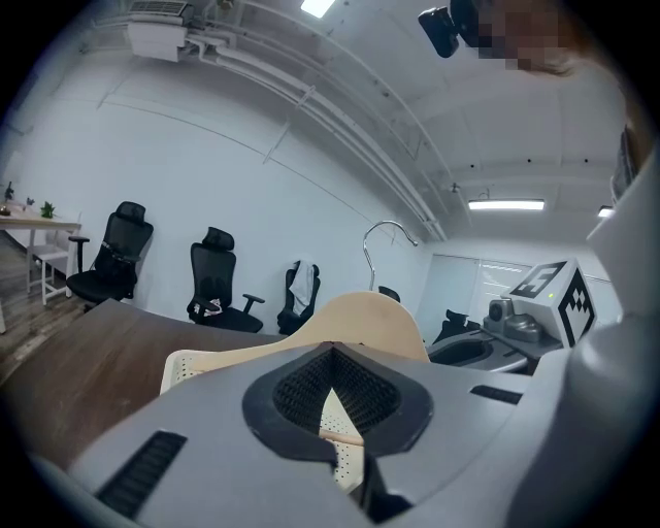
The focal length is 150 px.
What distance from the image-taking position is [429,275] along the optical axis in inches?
130.70

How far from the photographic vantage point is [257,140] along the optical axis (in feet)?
4.720

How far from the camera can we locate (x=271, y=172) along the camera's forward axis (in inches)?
62.96

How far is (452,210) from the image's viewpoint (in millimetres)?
3207

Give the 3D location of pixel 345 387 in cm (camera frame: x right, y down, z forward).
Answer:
(1.0, 7.6, 8.4)

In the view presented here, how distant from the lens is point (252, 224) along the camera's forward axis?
5.176 ft

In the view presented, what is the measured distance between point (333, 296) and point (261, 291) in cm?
100.0

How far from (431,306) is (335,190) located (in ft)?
10.213

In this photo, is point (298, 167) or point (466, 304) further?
point (466, 304)

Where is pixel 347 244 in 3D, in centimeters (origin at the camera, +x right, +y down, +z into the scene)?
(25.7, -32.0, 226.4)

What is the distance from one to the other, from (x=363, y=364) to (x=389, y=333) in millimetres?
50

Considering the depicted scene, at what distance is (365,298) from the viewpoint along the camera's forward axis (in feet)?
0.412

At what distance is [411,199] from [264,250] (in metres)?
2.446

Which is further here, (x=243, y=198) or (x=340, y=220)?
(x=340, y=220)

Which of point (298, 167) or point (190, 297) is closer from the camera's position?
point (190, 297)

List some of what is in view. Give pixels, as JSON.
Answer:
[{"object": "hanger", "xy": [361, 315]}, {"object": "container", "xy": [179, 369]}]

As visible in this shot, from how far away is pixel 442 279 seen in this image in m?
3.031

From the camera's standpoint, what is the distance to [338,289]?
2256mm
